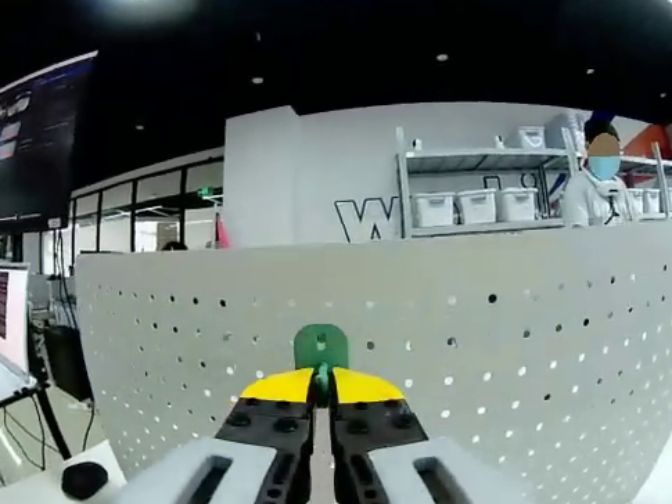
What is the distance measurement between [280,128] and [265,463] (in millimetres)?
3023

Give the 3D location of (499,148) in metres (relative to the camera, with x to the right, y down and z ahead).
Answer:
(1.313, -0.790, 1.961)

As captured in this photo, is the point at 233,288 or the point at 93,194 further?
the point at 93,194

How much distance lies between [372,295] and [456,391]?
0.09m

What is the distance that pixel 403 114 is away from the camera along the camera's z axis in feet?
8.52

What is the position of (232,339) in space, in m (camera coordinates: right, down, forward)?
(-0.074, 0.065, 0.196)

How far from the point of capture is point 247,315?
0.633 feet

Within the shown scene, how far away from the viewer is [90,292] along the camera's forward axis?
241 mm

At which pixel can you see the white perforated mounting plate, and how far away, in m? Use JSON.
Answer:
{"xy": [524, 349], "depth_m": 0.153}

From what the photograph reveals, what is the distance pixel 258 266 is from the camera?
0.19m

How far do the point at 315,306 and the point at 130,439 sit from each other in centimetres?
30.7

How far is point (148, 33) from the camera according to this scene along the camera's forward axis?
4.684 feet

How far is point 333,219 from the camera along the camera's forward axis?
270.8 centimetres

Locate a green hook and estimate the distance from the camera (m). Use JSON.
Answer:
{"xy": [322, 346], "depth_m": 0.131}

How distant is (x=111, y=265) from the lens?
229mm

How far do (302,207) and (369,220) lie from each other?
2.102 feet

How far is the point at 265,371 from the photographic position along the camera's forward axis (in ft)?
0.62

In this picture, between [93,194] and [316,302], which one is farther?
[93,194]

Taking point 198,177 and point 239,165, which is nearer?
point 239,165
